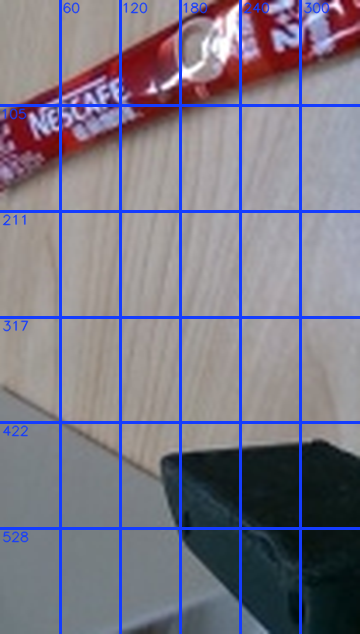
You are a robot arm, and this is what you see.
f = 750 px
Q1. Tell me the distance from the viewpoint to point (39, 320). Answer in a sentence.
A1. Point (39, 320) lies at roughly 25 cm from the camera.

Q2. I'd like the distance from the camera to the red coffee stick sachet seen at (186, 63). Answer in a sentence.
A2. Relative to the camera, the red coffee stick sachet seen at (186, 63) sits at a depth of 18 cm.

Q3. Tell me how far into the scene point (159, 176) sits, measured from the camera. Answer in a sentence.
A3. Point (159, 176) sits 21 cm from the camera.

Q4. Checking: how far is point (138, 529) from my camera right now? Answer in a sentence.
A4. Relative to the camera, point (138, 529) sits at a depth of 20 cm.

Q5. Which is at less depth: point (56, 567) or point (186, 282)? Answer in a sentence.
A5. Between point (56, 567) and point (186, 282), the lens is nearest to point (56, 567).

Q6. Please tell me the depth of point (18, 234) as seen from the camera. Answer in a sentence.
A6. Along the camera's viewing axis, point (18, 234) is 25 cm out.

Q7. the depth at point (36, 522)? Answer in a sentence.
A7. In this image, the depth of point (36, 522) is roughly 19 cm.

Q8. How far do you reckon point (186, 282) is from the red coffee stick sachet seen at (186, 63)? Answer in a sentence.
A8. The vector from point (186, 282) to the red coffee stick sachet seen at (186, 63) has a length of 6 cm.

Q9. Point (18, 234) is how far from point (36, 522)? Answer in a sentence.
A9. Measured in 3D, the distance from point (36, 522) to point (18, 234) is 10 cm.

